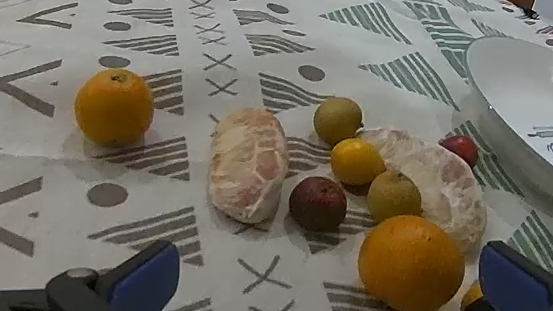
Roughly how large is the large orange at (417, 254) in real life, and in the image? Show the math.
Actual size ≈ 3.7 cm
Endpoints: (386, 305), (435, 225)
Apparent size = √((435 − 386)² + (305 − 225)²) = 94 px
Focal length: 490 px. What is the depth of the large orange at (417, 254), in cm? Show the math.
Depth = focal length × actual size / apparent size = 490 × 3.7 / 94 = 19.3 cm
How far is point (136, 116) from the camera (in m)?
0.213
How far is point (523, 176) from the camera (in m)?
0.299
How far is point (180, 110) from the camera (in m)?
0.252
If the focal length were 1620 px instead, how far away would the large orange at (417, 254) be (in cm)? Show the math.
Depth = focal length × actual size / apparent size = 1620 × 3.7 / 94 = 63.8 cm
